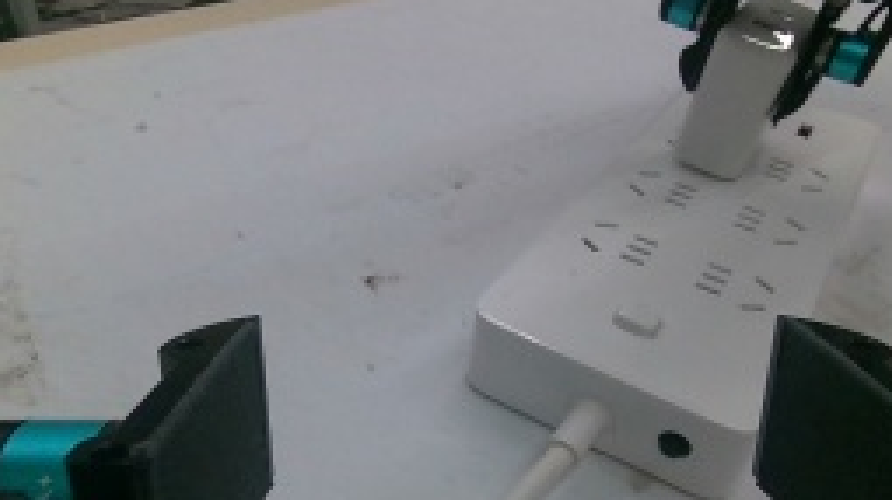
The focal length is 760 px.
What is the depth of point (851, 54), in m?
0.248
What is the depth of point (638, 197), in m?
0.272
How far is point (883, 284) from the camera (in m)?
0.293
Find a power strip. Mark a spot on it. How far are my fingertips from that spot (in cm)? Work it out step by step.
Where the fingertips would meet: at (516, 373), depth ~ 11.2 cm
Power strip: at (631, 312), depth ~ 22.1 cm
Forward = object depth - fingertip depth = 22.1 - 11.2 = 10.9 cm
Right of the fingertips ~ 4.3 cm
Down from the fingertips ~ -1.6 cm
Total distance = sqrt(forward**2 + right**2 + down**2) = sqrt(10.9**2 + 4.3**2 + (-1.6)**2) = 11.8 cm
